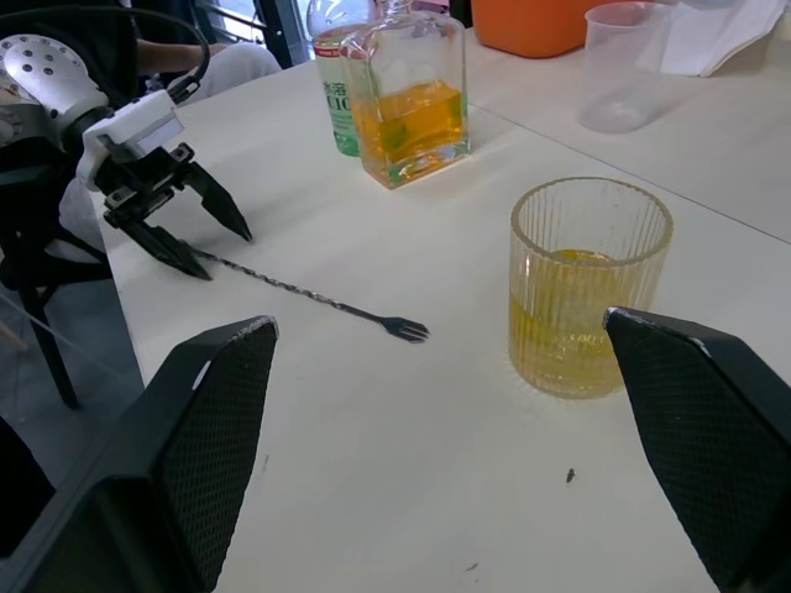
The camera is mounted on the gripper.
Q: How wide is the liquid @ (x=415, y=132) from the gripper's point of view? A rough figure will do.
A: Measured across, the liquid @ (x=415, y=132) comes to 9 centimetres.
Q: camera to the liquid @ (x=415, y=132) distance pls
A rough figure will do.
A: The estimated depth of the liquid @ (x=415, y=132) from the camera is 41 centimetres.
